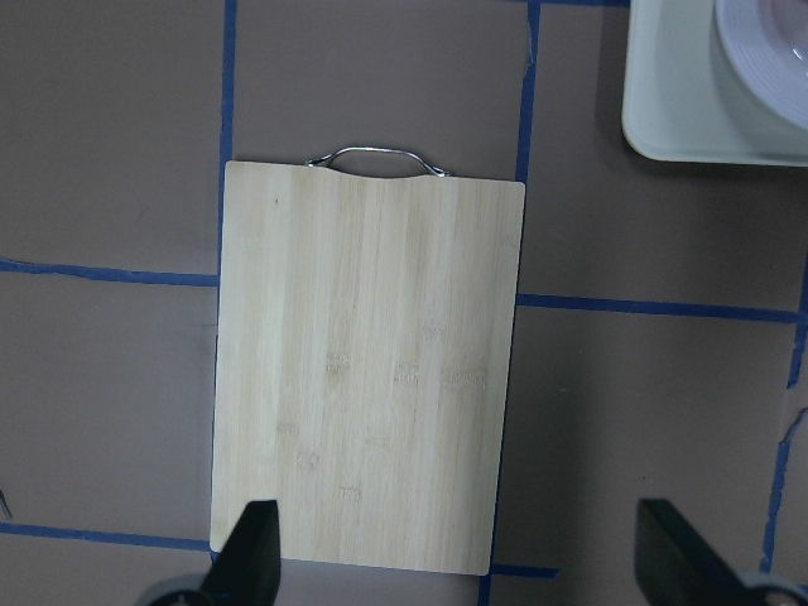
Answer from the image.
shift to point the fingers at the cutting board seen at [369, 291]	4.6cm left and 3.3cm up.
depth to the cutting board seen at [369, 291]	48.2cm.
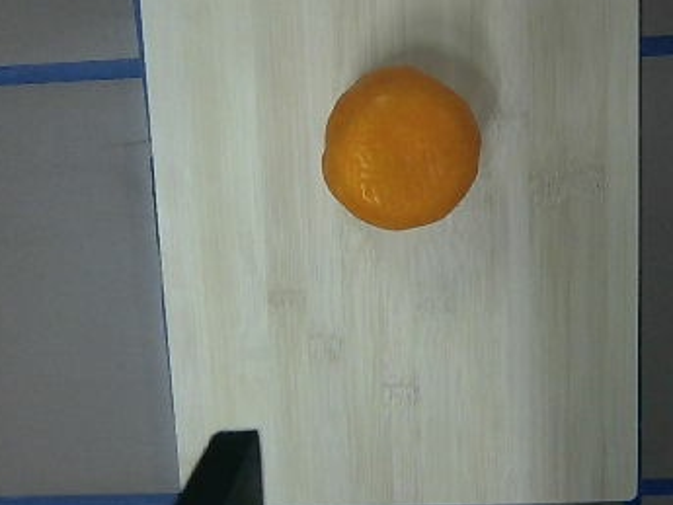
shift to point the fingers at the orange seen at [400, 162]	3.9cm left and 1.8cm up.
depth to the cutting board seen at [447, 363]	47.1cm.
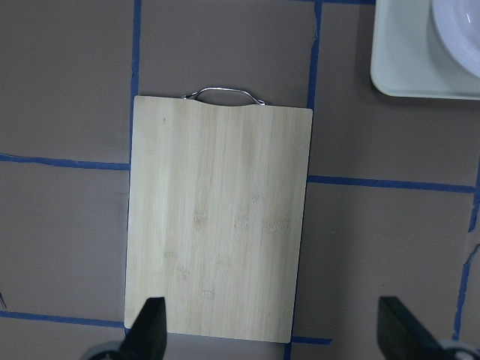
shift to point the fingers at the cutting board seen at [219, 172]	4.6cm left and 3.3cm up.
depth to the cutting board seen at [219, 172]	48.1cm.
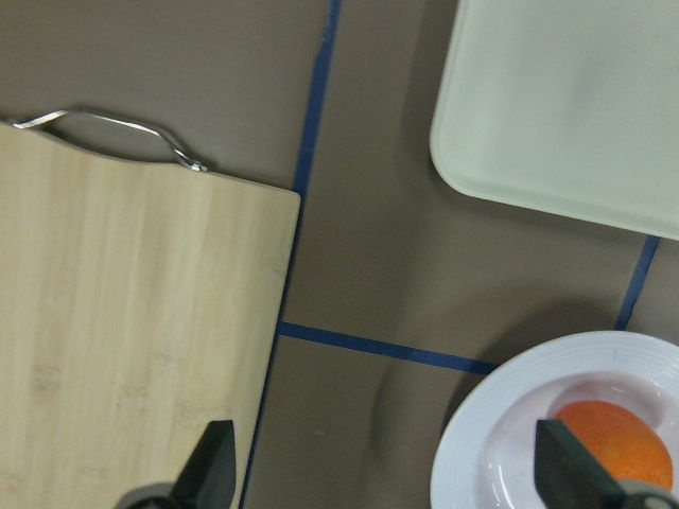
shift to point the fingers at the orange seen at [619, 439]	15.5cm right and 7.0cm down.
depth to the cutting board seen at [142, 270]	31.8cm.
